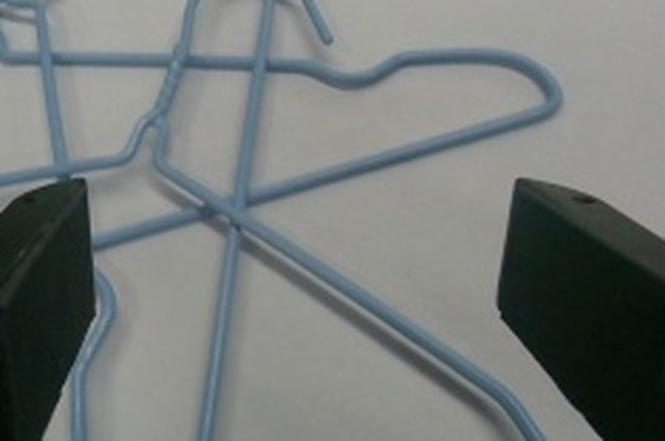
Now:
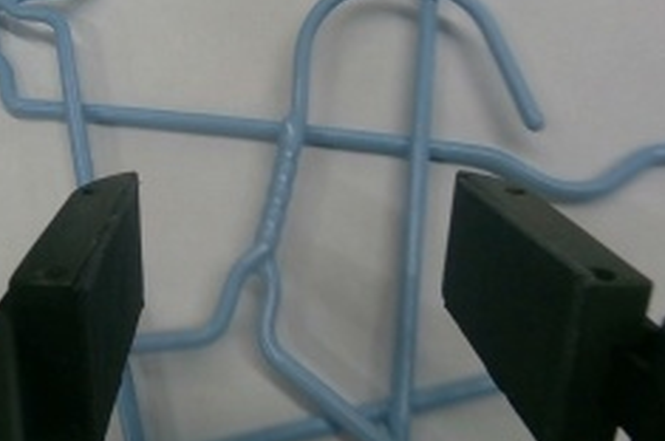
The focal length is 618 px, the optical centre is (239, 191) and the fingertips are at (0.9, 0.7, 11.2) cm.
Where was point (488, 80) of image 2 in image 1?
[305, 24]
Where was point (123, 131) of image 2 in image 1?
[77, 68]
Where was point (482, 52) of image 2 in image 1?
[301, 9]
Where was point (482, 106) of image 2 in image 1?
[301, 39]
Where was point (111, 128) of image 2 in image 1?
[69, 67]
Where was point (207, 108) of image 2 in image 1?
[132, 52]
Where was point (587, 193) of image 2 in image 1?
[363, 81]
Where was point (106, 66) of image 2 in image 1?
[68, 34]
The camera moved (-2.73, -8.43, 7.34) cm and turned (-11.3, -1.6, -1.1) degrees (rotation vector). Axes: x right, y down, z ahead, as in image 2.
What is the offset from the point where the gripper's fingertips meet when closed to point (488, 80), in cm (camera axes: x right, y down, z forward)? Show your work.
In image 1: (305, 24)
Lens distortion: small
Without the rotation = (305, 24) rotated by (11.3, 1.6, 1.1) degrees = (333, -115)
Shift in y = -115 - 80 = -195 px
Pixels from centre = -115 - 191 = -306 px
Depth = (focal length × move down - pixels from centre × move ahead) / shift = (618 × (-8.43) - (-306) × 7.34) / (-195) = (-5209.74 - (-2246.04)) / (-195) = -2963.7 / (-195) = 15.2 cm
Right of the camera = (x - centre x) × depth / focal length = (488 - 239) × 15.2 / 618 = 6.1 cm
Down from the camera = (y - centre y) × depth / focal length = (80 - 191) × 15.2 / 618 = -2.7 cm
Offset = (right, down, depth) - fingertips = (6.1, -2.7, 15.2) - (0.9, 0.7, 11.2) = (5.2, -3.4, 4.0) cm
Would the fingertips close on that exact spot? no
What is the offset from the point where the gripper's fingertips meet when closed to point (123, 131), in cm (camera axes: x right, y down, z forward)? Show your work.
In image 1: (77, 68)
Lens distortion: small
Without the rotation = (77, 68) rotated by (11.3, 1.6, 1.1) degrees = (90, -67)
Shift in y = -67 - 131 = -198 px
Pixels from centre = -67 - 191 = -258 px
Depth = (focal length × move down - pixels from centre × move ahead) / shift = (618 × (-8.43) - (-258) × 7.34) / (-198) = (-5209.74 - (-1893.72)) / (-198) = -3316.02 / (-198) = 16.7 cm
Right of the camera = (x - centre x) × depth / focal length = (123 - 239) × 16.7 / 618 = -3.1 cm
Down from the camera = (y - centre y) × depth / focal length = (131 - 191) × 16.7 / 618 = -1.6 cm
Offset = (right, down, depth) - fingertips = (-3.1, -1.6, 16.7) - (0.9, 0.7, 11.2) = (-4.0, -2.3, 5.5) cm
Would the fingertips close on that exact spot? no
